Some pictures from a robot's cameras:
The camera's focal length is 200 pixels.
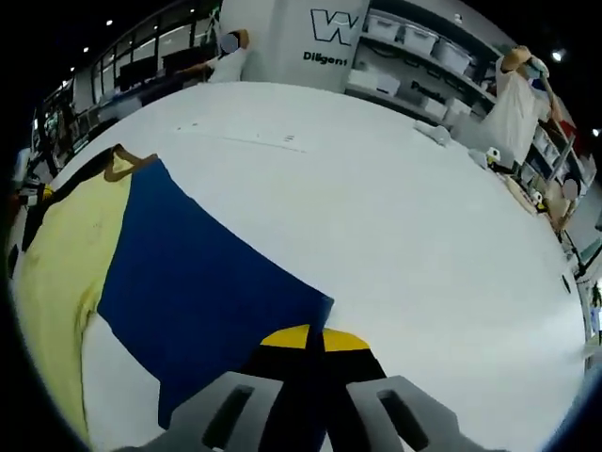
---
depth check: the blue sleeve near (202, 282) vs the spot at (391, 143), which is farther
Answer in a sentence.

Comparing the blue sleeve near (202, 282) with the spot at (391, 143), the object at greater depth is the spot at (391, 143).

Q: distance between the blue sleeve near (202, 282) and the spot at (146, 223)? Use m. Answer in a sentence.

Going straight from the blue sleeve near (202, 282) to the spot at (146, 223) covers 0.095 m.

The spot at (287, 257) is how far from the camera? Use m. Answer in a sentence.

The estimated depth of the spot at (287, 257) from the camera is 0.153 m.

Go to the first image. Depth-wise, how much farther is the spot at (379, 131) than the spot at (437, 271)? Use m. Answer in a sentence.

Along the optical axis, the spot at (379, 131) lies beyond the spot at (437, 271) by 0.227 m.

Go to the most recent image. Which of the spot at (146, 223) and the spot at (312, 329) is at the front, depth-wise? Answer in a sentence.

Depth-wise, of the spot at (146, 223) and the spot at (312, 329), the nearer is the spot at (312, 329).

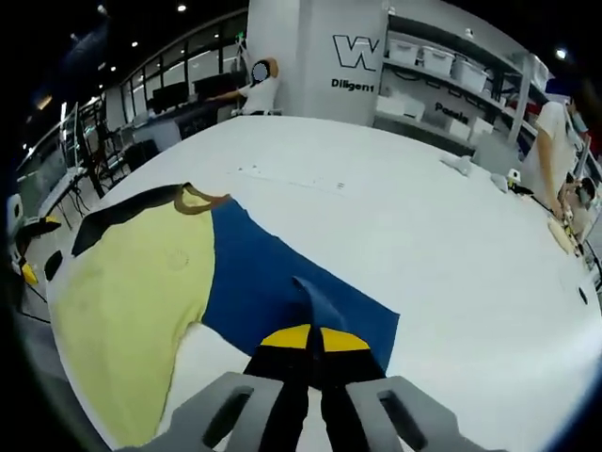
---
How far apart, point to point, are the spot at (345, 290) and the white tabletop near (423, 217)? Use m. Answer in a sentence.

The 3D distance between the spot at (345, 290) and the white tabletop near (423, 217) comes to 0.221 m.

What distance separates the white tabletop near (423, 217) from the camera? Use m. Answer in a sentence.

The distance from the camera to the white tabletop near (423, 217) is 0.325 m.

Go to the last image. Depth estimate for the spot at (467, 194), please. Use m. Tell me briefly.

The depth at the spot at (467, 194) is 0.417 m.

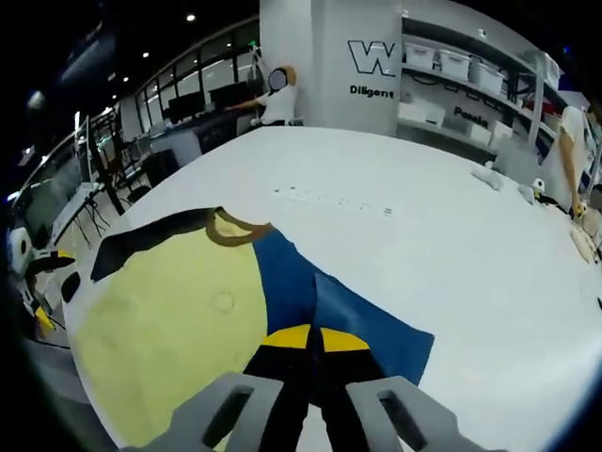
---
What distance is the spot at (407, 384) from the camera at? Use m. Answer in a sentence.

Relative to the camera, the spot at (407, 384) sits at a depth of 0.049 m.

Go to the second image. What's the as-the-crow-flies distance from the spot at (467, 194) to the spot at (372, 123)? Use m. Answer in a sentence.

The spot at (467, 194) and the spot at (372, 123) are 2.133 m apart.

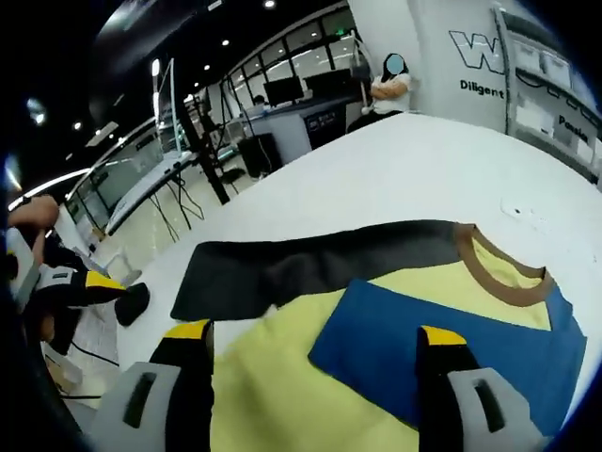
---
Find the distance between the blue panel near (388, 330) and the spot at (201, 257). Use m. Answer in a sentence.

The blue panel near (388, 330) and the spot at (201, 257) are 0.227 m apart.

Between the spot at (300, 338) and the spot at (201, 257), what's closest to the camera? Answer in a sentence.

From the camera's viewpoint, the closer of the spot at (300, 338) and the spot at (201, 257) is the spot at (300, 338).

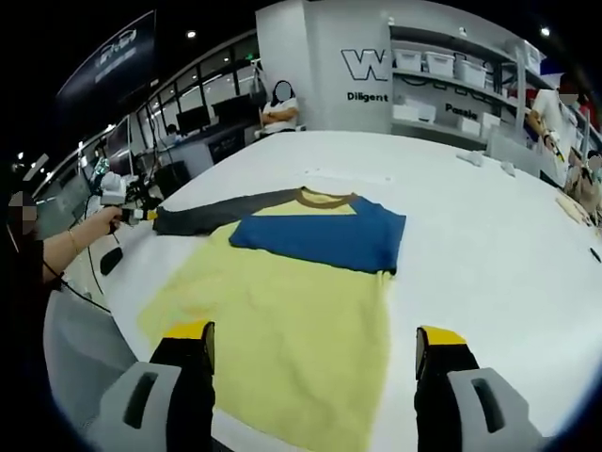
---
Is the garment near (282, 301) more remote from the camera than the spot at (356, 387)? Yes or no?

Yes

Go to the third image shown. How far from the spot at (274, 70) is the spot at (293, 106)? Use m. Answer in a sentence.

distance from the spot at (293, 106) to the spot at (274, 70) is roughly 0.527 m

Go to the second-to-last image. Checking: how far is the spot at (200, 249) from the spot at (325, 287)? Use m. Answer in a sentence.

Between the spot at (200, 249) and the spot at (325, 287), the distance is 0.171 m.

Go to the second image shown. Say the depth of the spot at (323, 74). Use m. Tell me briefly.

The depth of the spot at (323, 74) is 1.857 m.

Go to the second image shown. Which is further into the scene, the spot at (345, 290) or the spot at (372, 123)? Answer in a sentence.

In terms of distance to the camera, between the spot at (345, 290) and the spot at (372, 123) the larger belongs to the spot at (372, 123).

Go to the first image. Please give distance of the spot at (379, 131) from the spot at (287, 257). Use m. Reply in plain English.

Straight-line distance, the spot at (379, 131) to the spot at (287, 257): 0.395 m.

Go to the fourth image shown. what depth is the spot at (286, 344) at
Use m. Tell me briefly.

The spot at (286, 344) sits 0.150 m from the camera.

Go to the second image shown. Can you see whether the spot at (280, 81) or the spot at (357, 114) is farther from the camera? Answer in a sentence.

When the spot at (280, 81) and the spot at (357, 114) are compared by camera distance, the farther is the spot at (357, 114).

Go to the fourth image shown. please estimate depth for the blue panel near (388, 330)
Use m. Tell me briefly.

The blue panel near (388, 330) sits 0.135 m from the camera.

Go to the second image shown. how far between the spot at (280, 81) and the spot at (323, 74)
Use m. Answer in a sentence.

Taking depth into account, the spot at (280, 81) and the spot at (323, 74) are 0.564 m apart.

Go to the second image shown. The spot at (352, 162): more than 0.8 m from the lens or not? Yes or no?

No

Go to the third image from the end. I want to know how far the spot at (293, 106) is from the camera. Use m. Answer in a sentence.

The spot at (293, 106) appears at a camera distance of 1.839 m.

